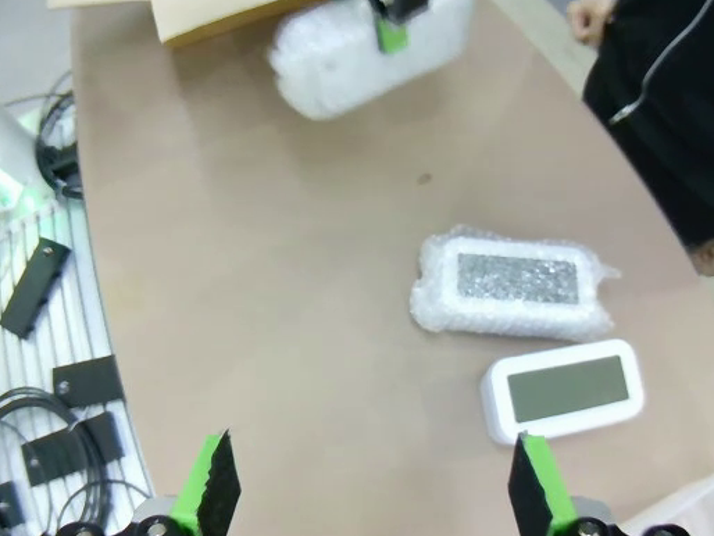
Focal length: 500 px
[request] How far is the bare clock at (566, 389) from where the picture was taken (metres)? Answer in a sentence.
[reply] The distance from the camera to the bare clock at (566, 389) is 0.383 metres.
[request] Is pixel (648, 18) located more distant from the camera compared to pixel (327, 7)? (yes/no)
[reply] yes
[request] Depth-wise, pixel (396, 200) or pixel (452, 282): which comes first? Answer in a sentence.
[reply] When pixel (396, 200) and pixel (452, 282) are compared by distance to the camera, the closer is pixel (452, 282).
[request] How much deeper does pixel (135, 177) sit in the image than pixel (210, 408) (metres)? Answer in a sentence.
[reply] The distance from the camera to pixel (135, 177) exceeds that to pixel (210, 408) by 0.104 metres.
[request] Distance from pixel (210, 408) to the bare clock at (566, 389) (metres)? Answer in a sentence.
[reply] Between the bare clock at (566, 389) and pixel (210, 408), the distance is 0.311 metres.
